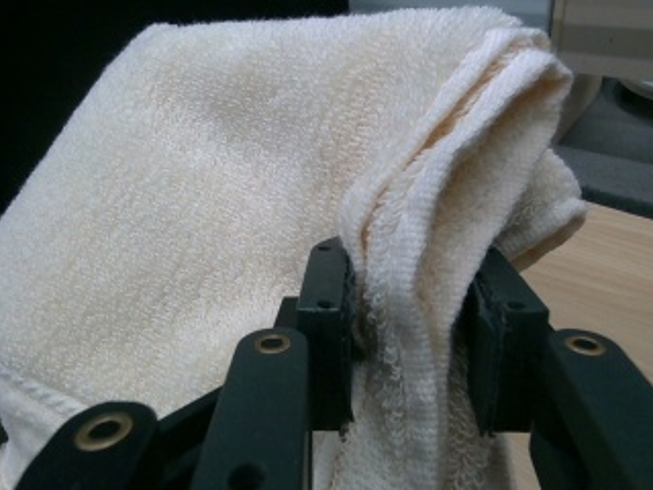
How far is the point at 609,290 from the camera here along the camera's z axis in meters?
0.354

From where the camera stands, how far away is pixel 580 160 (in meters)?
1.391

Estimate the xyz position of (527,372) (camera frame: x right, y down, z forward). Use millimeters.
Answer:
(34, 22, 73)

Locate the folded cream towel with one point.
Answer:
[237,205]

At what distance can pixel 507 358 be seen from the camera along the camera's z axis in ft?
0.237

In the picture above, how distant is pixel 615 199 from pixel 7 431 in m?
1.464

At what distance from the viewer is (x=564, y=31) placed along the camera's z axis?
1178 millimetres

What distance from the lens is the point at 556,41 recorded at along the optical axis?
120.8cm

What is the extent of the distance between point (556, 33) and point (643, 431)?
143.9 centimetres

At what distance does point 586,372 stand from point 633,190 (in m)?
1.471

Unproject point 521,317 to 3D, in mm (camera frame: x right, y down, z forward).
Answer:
(32, 12, 70)

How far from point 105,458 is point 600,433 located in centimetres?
5.8

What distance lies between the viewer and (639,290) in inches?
13.66

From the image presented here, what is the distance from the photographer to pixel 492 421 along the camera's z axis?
0.075 m

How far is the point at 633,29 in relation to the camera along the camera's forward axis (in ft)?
3.497
